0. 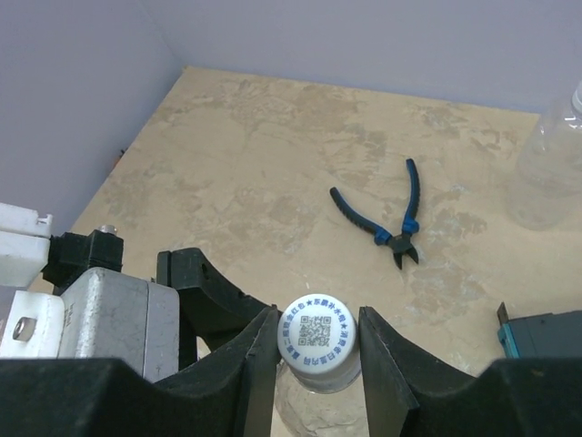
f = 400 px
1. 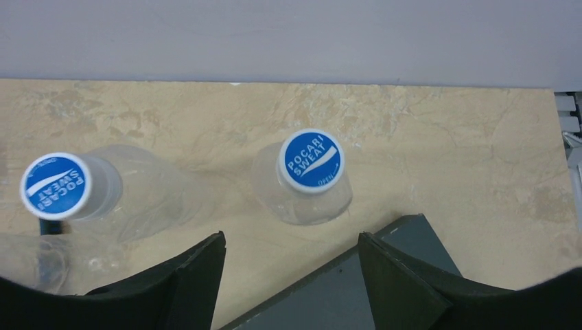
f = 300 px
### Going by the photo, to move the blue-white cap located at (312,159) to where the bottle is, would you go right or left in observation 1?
left

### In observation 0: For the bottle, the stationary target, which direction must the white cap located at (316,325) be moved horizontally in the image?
right

